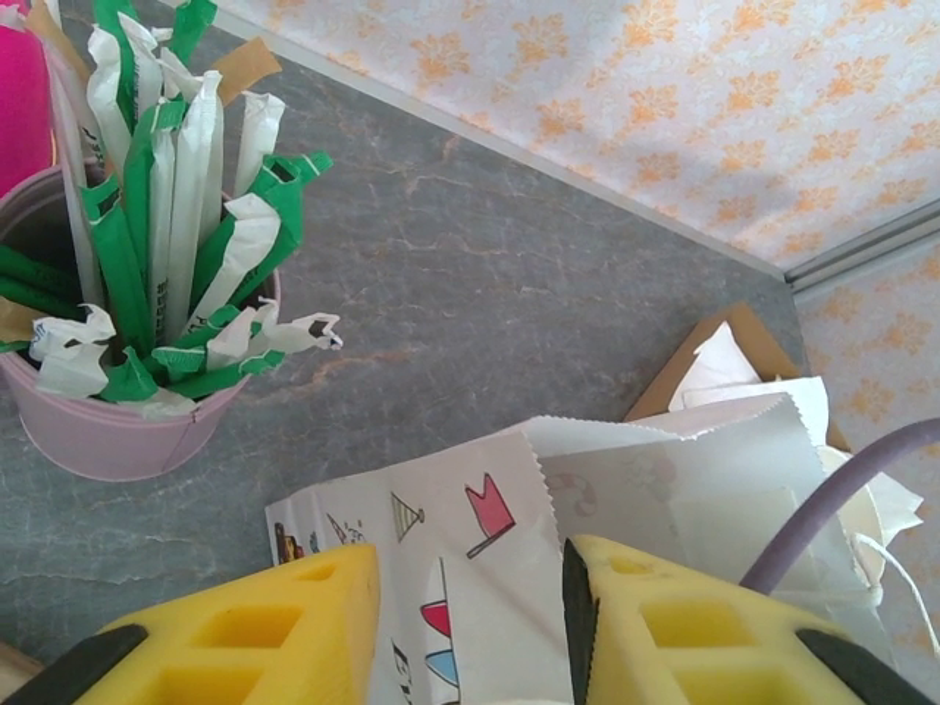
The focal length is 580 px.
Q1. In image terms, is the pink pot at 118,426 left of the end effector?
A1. yes

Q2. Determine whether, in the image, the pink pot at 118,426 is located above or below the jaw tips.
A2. above

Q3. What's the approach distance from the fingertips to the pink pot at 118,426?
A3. around 0.109 meters

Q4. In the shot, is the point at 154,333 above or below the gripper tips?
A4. above

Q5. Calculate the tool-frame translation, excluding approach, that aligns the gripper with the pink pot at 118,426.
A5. 0.131 meters left, then 0.045 meters down

